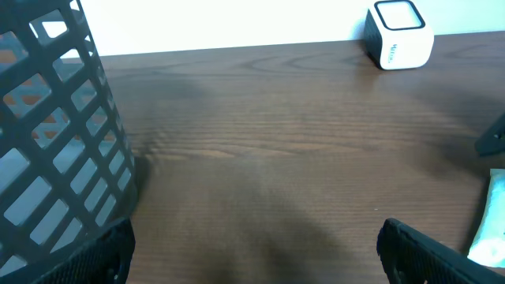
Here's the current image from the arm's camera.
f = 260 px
**Question:** Should the end effector go left or right so it's aligned with the pale green packet at column 486, row 253?
**Answer:** Right.

**Question:** tcp to the pale green packet at column 486, row 253 along the approach axis, how far
(in cm)
**Answer:** Approximately 8.0 cm.

